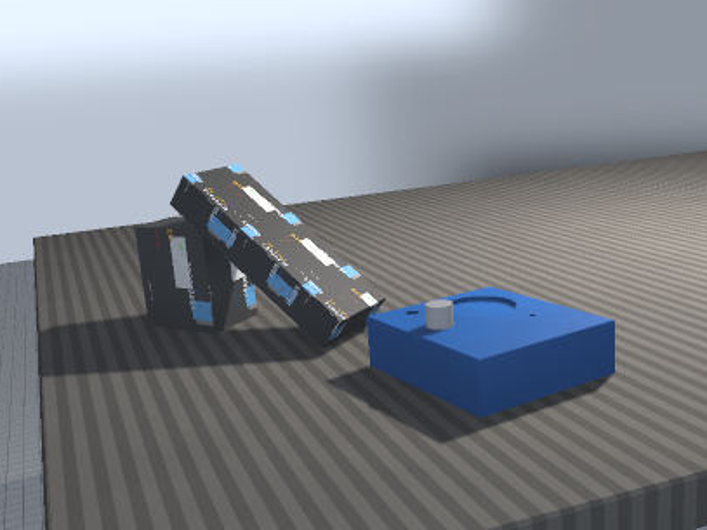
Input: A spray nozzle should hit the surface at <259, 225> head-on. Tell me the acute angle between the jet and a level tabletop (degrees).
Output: Roughly 52 degrees.
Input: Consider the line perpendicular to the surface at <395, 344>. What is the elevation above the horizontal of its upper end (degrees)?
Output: Roughly 0 degrees.
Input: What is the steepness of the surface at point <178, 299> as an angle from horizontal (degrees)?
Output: Roughly 90 degrees.
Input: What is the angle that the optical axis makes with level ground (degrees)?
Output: Roughly 13 degrees.
